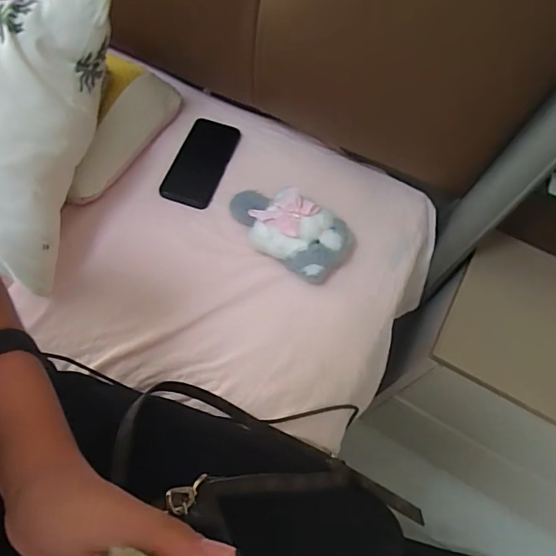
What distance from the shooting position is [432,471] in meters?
1.019

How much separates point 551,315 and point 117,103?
76.0 centimetres

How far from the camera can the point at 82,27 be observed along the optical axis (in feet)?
1.698

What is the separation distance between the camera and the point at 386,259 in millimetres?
684

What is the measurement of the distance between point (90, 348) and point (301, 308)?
0.286 m

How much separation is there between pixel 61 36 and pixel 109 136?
0.179 m

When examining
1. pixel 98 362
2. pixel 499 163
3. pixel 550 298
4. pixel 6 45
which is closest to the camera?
pixel 6 45

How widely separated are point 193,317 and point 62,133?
28.0 cm

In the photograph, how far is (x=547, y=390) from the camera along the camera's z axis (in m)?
0.768

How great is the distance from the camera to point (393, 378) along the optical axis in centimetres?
82.3

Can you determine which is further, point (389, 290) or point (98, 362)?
point (389, 290)

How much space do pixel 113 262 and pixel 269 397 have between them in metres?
0.283

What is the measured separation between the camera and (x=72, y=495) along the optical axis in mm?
208

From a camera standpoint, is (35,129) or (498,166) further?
(498,166)

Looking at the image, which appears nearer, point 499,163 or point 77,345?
point 77,345

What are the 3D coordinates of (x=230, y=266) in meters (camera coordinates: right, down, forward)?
(-0.070, -0.016, 0.648)

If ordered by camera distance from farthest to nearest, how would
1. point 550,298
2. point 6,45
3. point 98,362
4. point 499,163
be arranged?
point 550,298
point 499,163
point 98,362
point 6,45

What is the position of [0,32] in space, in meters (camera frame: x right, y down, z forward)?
(-0.311, -0.275, 0.482)

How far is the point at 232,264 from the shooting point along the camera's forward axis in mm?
650

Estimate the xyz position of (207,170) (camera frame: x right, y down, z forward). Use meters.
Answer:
(-0.112, -0.166, 0.705)

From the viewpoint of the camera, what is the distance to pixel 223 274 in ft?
2.103

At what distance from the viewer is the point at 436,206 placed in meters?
0.772

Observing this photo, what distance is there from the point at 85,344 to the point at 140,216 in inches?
8.04
